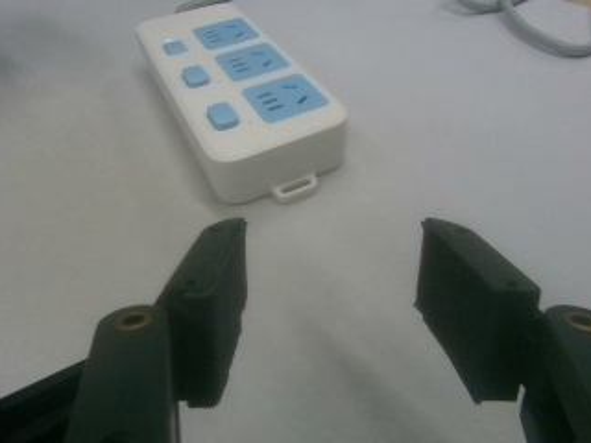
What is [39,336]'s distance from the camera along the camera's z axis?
0.153 metres

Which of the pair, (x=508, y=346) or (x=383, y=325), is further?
(x=383, y=325)

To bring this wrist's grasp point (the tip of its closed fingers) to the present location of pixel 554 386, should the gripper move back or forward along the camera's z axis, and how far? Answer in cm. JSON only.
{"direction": "back", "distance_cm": 5.3}

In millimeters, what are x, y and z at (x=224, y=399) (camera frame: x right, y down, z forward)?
(-24, 61, 137)

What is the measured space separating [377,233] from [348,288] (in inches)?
1.27

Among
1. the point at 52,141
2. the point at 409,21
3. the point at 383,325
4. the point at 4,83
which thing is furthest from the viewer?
the point at 409,21

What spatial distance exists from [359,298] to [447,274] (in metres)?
0.078

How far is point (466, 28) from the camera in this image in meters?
0.306

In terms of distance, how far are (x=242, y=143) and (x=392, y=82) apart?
132 mm

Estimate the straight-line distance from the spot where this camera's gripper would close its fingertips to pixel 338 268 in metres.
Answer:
0.059

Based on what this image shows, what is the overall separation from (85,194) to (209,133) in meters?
0.074

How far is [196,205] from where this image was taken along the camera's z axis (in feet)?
0.641

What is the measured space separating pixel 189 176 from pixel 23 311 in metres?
0.094

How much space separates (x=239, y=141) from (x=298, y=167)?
30mm

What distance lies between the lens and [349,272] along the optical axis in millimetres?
168

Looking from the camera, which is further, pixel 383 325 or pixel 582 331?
pixel 383 325

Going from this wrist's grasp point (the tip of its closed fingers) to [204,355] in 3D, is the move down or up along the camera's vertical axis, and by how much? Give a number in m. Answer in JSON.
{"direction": "down", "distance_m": 0.017}

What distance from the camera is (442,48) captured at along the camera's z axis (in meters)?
0.287

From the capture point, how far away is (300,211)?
190 mm

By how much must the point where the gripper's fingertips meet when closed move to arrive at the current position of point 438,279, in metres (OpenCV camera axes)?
(0.022, 0.006, -0.023)

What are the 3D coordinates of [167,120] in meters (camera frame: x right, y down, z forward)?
(-0.078, -0.061, 0.243)

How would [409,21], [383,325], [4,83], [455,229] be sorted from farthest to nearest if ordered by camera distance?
[409,21] > [4,83] > [383,325] > [455,229]

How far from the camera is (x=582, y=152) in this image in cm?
20.9

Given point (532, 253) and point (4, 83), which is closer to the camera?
point (532, 253)

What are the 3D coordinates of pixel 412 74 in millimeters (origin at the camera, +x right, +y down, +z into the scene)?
(78, -98, 266)

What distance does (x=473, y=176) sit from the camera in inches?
7.93

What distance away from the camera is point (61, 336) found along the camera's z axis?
0.153 m
